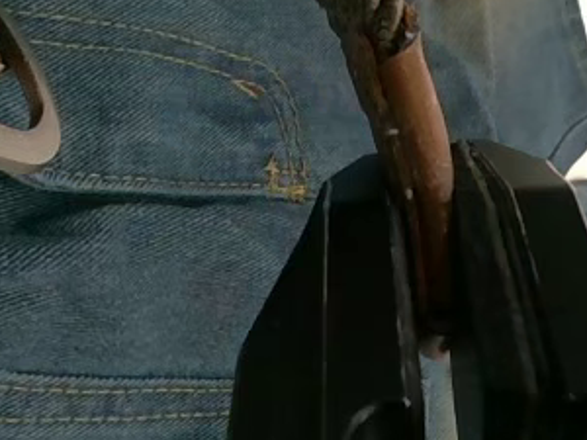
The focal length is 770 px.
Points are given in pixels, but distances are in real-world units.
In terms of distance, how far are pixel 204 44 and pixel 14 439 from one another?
0.358 feet

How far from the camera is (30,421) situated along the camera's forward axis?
165mm

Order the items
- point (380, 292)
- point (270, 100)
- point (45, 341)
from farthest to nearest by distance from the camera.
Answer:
point (270, 100)
point (45, 341)
point (380, 292)

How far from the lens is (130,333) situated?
182 millimetres

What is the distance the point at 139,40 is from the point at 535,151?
0.776ft

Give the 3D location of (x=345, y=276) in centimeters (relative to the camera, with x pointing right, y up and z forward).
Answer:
(0.5, -0.5, 7.0)

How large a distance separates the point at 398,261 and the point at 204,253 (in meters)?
0.13

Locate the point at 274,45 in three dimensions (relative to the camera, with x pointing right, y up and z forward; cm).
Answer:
(-0.6, 5.5, 23.6)

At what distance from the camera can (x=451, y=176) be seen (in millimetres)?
79

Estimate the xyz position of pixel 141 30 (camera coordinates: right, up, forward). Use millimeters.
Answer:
(-39, 49, 195)

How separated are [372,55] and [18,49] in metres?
0.07

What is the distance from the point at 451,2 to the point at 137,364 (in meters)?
0.21

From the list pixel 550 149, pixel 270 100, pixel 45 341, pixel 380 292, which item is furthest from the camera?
pixel 550 149

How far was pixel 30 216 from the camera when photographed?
16.8 centimetres

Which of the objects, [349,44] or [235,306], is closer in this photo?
[349,44]

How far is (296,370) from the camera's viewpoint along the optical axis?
0.212 ft

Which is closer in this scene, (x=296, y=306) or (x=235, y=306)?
(x=296, y=306)

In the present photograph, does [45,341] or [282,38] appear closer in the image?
[45,341]

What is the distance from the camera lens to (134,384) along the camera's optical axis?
18.2cm

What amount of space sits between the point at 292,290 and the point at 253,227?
0.478 feet

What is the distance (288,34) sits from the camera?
24.2 cm

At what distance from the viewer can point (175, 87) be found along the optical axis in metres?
0.20

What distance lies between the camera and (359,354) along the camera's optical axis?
64 mm
